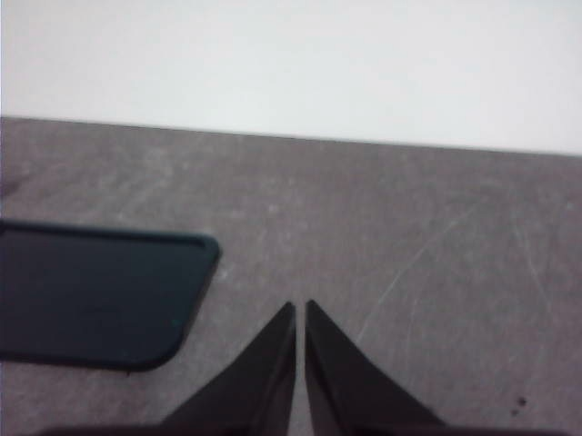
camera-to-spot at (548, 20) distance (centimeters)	59.9
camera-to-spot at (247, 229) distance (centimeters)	43.9
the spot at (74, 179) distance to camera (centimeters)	52.3
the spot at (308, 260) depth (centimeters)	39.3
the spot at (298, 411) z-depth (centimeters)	25.2
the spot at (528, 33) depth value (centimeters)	60.8
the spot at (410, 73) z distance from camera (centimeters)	64.6
